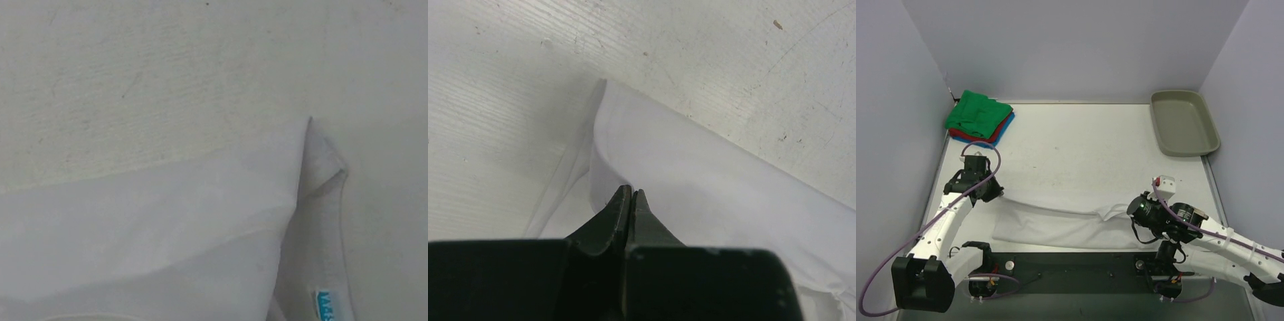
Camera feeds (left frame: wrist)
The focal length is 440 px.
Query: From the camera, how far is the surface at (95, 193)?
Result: Somewhere near 11.4 in.
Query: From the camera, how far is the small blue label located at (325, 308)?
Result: Somewhere near 10.1 in.
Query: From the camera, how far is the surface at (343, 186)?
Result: Somewhere near 10.6 in.
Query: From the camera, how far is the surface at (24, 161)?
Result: Somewhere near 11.8 in.
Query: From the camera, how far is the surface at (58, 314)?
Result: Somewhere near 10.4 in.
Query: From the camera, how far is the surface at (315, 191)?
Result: Somewhere near 10.7 in.
